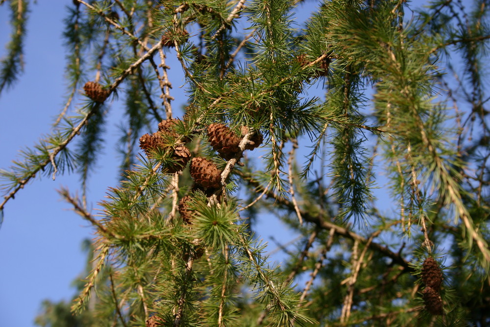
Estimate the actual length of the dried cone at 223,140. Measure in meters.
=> 0.030 m
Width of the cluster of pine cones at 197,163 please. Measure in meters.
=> 0.088 m
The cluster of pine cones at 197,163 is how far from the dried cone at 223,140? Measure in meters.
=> 0.027 m
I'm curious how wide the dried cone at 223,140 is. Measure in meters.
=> 0.020 m
